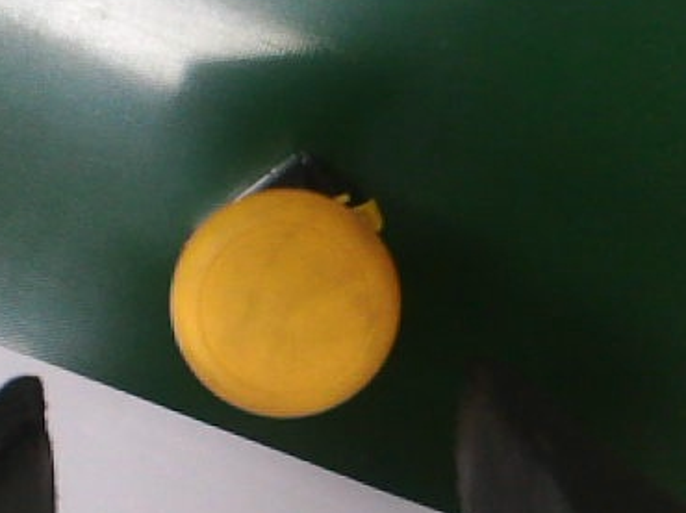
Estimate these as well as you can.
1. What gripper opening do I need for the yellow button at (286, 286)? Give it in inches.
1.5 in.
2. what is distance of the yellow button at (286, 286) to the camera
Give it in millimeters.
147 mm.
